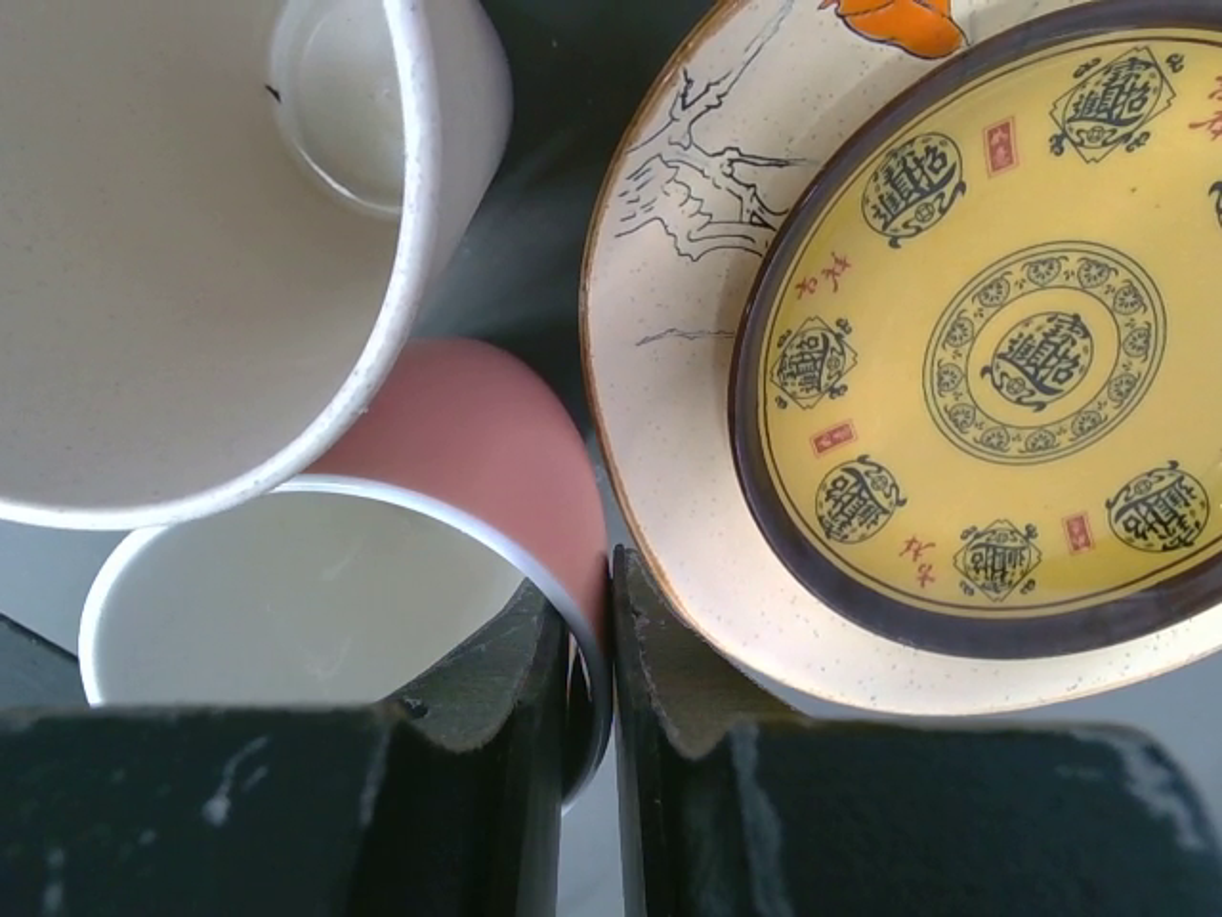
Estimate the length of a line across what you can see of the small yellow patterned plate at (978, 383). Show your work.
Physical size ≈ 14.5 cm
Opposite edges: (976, 46), (976, 656)
Apparent size = 656 - 46 = 610 px
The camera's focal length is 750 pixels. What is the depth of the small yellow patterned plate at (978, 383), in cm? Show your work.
Depth = focal length × physical size / apparent size = 750 × 14.5 / 610 = 17.8 cm
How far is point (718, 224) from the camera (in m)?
0.165
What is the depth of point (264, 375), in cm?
11.1
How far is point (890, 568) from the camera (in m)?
0.198
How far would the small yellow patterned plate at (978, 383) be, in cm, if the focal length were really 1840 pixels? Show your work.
Depth = focal length × physical size / apparent size = 1840 × 14.5 / 610 = 43.7 cm
